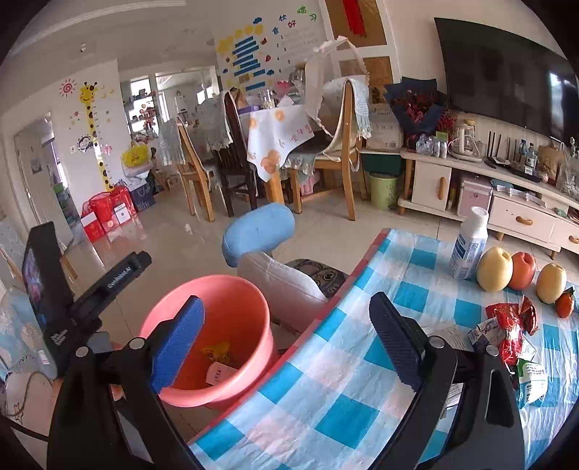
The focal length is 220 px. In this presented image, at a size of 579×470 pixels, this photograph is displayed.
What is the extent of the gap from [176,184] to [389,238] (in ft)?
11.264

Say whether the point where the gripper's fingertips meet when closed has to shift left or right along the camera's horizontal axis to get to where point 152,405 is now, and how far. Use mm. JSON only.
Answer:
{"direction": "left", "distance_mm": 39}

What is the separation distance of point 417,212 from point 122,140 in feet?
11.466

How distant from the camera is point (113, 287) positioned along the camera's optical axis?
135mm

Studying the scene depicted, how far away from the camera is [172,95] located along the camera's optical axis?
142.82 inches

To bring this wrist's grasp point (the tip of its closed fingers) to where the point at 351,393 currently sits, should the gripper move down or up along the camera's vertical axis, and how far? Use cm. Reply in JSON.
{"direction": "down", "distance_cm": 15.3}

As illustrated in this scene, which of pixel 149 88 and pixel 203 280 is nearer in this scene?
pixel 203 280

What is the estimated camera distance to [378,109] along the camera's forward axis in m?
1.267

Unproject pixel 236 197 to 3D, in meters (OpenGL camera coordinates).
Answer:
(-0.464, 0.357, -2.026)

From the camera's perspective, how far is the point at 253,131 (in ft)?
3.719

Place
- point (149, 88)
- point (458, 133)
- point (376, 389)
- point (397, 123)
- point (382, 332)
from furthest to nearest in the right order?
1. point (149, 88)
2. point (397, 123)
3. point (458, 133)
4. point (376, 389)
5. point (382, 332)

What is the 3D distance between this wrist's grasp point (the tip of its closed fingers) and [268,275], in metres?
0.298

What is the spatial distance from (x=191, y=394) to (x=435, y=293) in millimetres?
390

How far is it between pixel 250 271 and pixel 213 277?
0.116 metres

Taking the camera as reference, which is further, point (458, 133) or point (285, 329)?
point (458, 133)

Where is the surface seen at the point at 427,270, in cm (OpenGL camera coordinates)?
(26.8, -6.6, -35.6)

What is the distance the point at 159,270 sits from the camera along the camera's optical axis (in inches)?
50.69

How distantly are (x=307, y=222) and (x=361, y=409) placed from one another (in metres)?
1.339

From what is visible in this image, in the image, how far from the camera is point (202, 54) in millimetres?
2983

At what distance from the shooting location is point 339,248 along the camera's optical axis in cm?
121.1

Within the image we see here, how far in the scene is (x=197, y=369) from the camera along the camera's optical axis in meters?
0.361

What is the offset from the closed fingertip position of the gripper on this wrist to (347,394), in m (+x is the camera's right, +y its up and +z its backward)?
(0.072, -0.153, -0.079)

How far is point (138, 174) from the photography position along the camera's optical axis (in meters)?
2.466

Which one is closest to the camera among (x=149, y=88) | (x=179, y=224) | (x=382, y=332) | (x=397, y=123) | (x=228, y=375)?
(x=382, y=332)

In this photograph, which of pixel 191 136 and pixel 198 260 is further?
pixel 191 136

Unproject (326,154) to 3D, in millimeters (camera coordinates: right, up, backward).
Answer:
(245, 499, -1276)

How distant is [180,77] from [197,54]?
24.00 inches
